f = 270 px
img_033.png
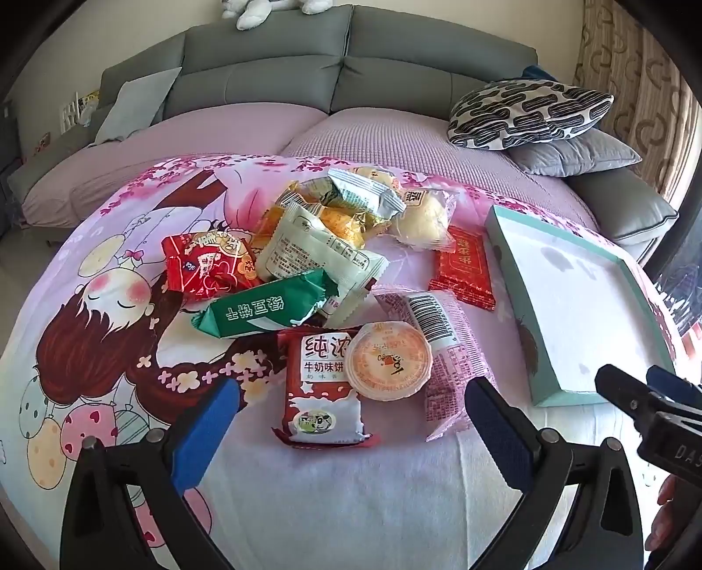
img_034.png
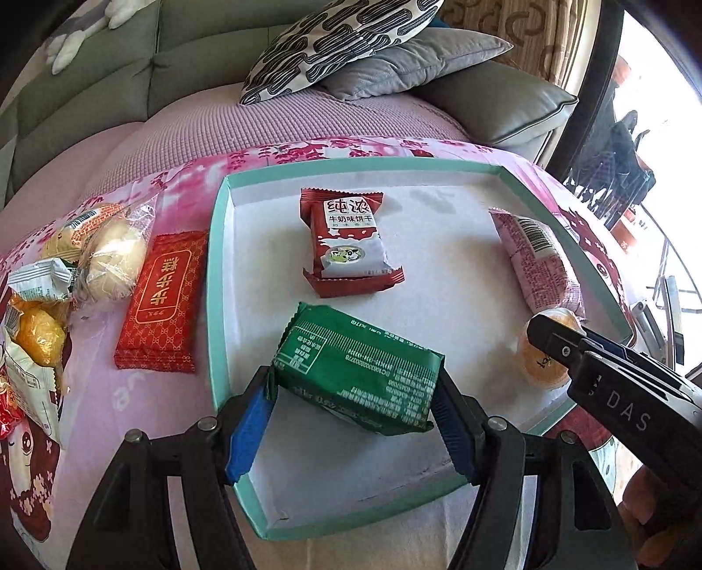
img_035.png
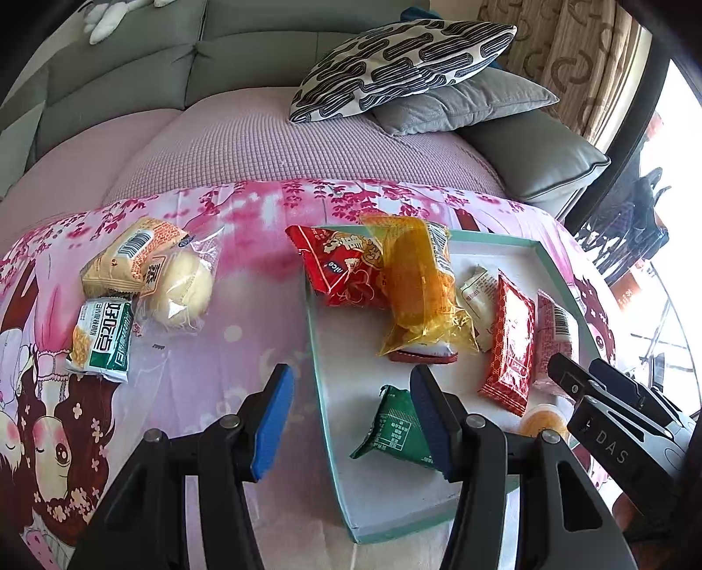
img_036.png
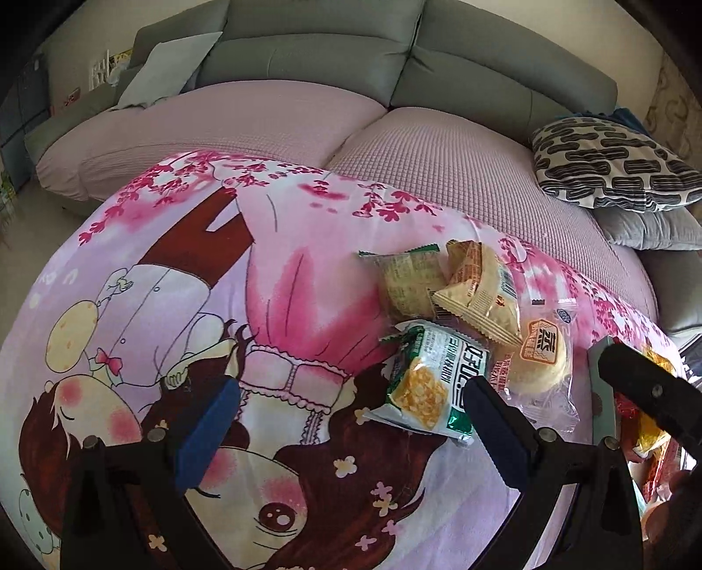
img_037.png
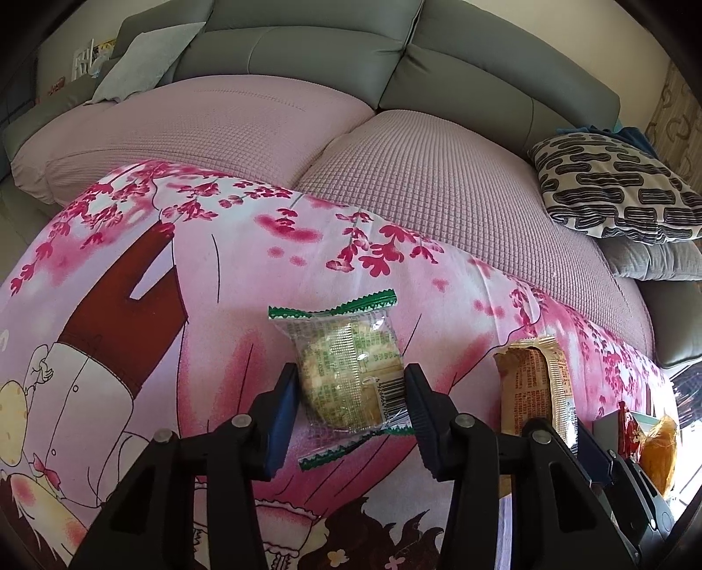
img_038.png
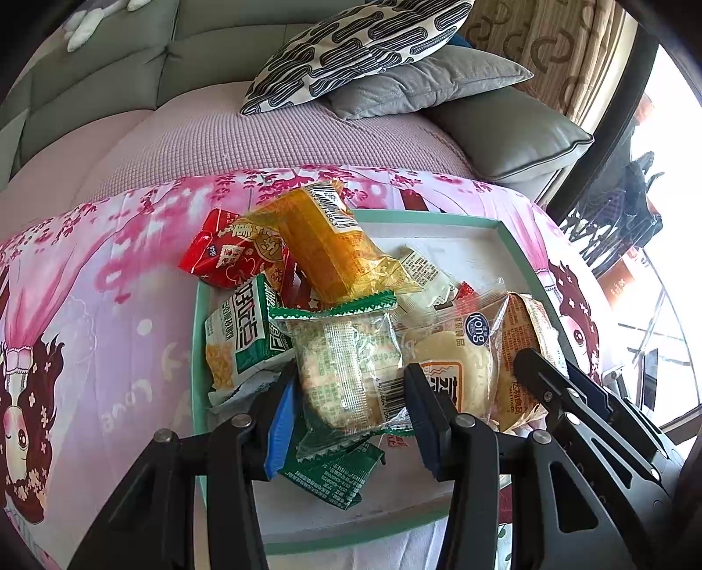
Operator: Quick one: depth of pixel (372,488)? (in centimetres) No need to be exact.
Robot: 13 cm
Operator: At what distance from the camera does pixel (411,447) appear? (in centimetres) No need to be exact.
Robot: 15 cm
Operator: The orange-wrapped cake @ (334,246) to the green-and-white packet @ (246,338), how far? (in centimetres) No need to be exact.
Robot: 7 cm
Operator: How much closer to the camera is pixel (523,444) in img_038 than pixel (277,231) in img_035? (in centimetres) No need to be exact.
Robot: 18 cm
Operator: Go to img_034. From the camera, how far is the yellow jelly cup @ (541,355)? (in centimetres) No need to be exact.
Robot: 12 cm
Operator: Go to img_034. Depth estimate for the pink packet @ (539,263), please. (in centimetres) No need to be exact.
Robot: 16 cm
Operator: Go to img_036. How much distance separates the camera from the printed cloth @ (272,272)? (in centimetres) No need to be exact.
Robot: 18 cm
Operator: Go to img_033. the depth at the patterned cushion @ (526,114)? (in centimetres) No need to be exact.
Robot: 36 cm
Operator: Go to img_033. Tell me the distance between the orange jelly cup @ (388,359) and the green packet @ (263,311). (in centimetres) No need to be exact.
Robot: 7 cm
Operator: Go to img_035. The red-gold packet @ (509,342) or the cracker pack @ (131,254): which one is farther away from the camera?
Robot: the red-gold packet
